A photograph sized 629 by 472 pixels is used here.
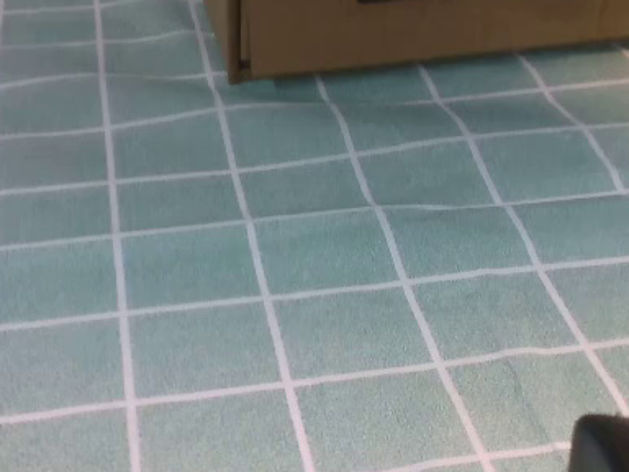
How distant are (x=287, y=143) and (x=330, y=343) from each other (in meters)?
0.120

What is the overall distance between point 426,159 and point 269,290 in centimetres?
10.1

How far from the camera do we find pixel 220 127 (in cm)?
42.3

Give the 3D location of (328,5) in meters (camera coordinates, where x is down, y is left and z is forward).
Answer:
(-0.097, -0.006, 0.424)

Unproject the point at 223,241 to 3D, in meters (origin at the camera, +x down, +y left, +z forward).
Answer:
(0.002, 0.033, 0.361)

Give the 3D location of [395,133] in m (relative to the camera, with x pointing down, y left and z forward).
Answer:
(-0.043, -0.034, 0.419)

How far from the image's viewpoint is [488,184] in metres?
0.389

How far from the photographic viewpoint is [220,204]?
1.245ft

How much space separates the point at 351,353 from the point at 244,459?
54mm

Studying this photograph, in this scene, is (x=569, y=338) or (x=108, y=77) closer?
(x=569, y=338)

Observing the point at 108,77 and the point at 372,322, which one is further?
the point at 108,77

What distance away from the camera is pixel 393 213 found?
37.4 centimetres

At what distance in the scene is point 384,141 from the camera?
1.357 feet

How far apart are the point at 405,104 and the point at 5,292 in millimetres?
192

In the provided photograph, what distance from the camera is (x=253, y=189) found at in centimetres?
38.7

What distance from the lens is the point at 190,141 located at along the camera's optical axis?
0.414 m

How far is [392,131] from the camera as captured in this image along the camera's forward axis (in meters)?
0.419

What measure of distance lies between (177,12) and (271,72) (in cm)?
9.9

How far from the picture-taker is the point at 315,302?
1.096 ft

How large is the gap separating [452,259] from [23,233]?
0.513 feet
